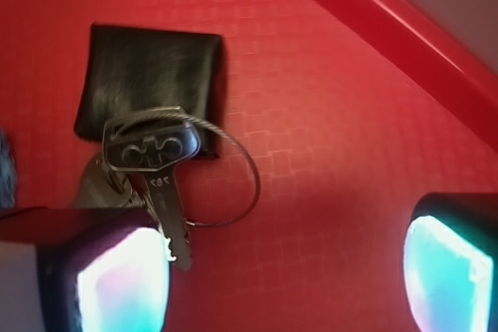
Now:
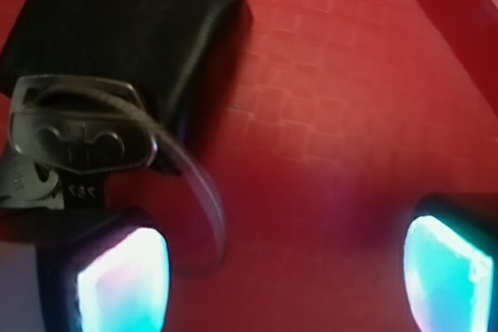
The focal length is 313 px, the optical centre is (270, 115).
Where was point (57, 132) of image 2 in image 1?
[137, 148]
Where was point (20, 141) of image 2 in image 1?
[113, 162]
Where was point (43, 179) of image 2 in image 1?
[122, 193]
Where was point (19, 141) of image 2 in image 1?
[113, 162]
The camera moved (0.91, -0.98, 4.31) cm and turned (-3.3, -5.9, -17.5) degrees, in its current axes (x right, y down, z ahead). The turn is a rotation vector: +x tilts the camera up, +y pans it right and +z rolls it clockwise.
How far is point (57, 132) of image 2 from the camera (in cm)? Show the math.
Same point in image 1: (137, 148)
Lens distortion: too large to triangulate
Depth ≈ 6.0 cm
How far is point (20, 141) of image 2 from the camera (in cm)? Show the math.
Same point in image 1: (113, 162)
Lens distortion: too large to triangulate
Depth ≈ 6.0 cm
